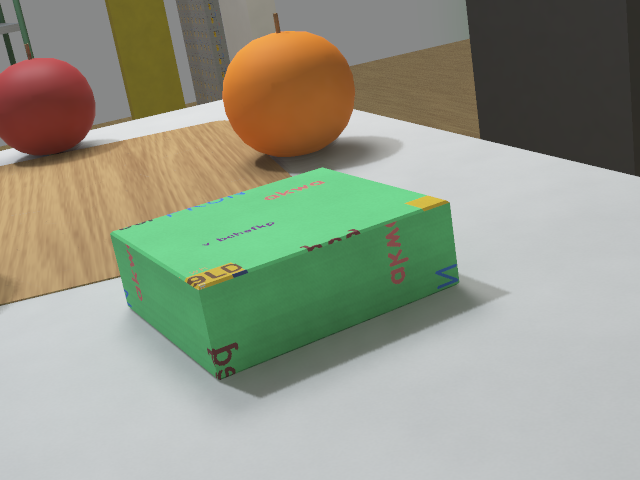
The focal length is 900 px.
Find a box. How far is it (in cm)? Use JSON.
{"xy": [284, 265], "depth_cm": 25.3}
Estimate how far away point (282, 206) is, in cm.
30.0
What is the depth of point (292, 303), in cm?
25.6
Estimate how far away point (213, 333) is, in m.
0.25
